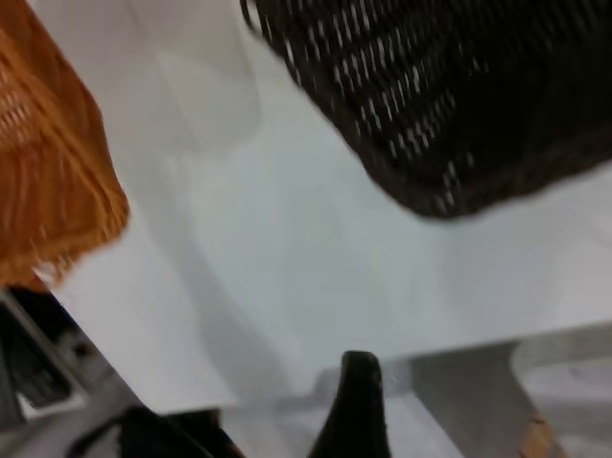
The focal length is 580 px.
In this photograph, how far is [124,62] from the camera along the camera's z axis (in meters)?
0.51

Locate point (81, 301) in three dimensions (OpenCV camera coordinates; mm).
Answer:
(-328, 106, 852)

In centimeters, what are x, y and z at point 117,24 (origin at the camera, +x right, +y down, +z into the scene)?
(-15.5, -16.9, 48.5)

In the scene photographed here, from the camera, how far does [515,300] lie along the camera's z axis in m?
0.40

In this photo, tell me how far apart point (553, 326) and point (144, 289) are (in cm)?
49.0

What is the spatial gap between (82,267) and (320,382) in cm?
38.8

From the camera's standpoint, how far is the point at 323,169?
43.4cm

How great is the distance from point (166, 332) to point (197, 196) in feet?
0.88

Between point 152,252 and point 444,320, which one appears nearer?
point 444,320

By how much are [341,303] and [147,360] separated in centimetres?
43.4

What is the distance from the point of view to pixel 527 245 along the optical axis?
1.212ft

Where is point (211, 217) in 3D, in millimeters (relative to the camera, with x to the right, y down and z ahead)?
(-89, -11, 552)

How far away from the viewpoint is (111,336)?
83.5 centimetres

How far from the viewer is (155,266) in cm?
66.9

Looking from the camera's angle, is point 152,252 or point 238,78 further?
point 152,252

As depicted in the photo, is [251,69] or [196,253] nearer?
[251,69]

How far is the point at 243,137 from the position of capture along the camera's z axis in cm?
46.8

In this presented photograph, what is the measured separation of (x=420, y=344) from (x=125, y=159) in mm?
337

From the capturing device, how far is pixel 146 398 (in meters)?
0.89

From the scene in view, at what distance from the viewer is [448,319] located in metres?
0.44

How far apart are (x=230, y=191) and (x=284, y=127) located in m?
0.10
